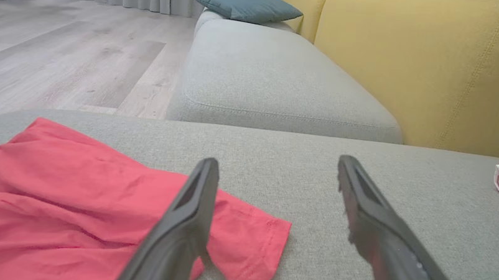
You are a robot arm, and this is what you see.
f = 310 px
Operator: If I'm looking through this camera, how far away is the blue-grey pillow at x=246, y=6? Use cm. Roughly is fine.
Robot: Approximately 162cm.
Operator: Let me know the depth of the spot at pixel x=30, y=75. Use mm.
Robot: Around 1422mm.
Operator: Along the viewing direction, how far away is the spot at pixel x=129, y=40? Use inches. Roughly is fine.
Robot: The camera is 88in from the spot at pixel x=129, y=40.
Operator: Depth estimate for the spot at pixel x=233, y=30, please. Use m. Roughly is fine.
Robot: It's 1.26m away.
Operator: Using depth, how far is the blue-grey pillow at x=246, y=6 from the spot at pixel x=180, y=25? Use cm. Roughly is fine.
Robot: Around 165cm, point to point.
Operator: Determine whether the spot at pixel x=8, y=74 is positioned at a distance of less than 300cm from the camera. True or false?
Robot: True.
